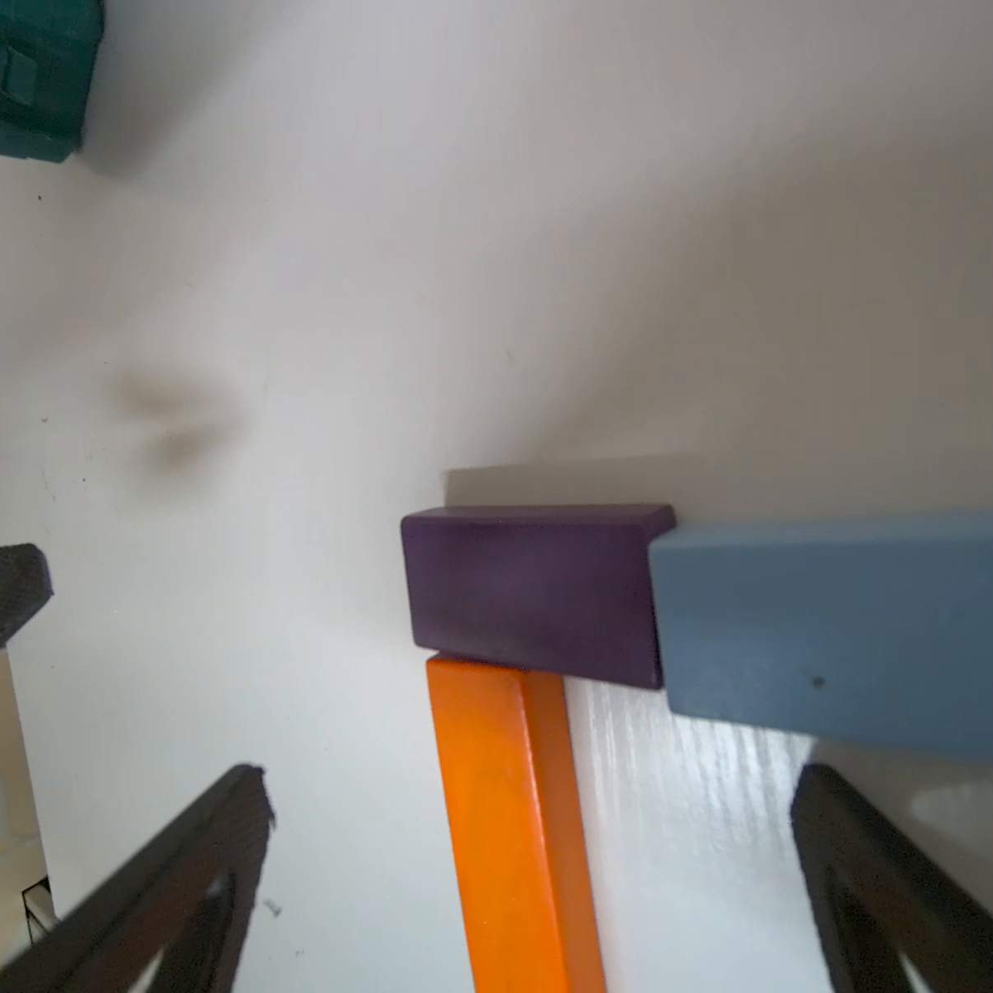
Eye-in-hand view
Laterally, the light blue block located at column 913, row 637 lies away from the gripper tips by 5.4 centimetres right.
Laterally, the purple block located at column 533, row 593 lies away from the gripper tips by 0.2 centimetres right.
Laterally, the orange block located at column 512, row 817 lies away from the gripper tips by 0.2 centimetres left.
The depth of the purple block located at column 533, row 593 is 11.2 centimetres.
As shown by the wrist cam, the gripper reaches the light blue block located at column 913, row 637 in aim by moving up.
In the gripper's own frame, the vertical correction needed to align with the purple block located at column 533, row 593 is 2.1 centimetres up.
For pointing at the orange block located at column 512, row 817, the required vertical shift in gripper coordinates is down.
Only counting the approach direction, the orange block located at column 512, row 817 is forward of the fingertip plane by 1.8 centimetres.
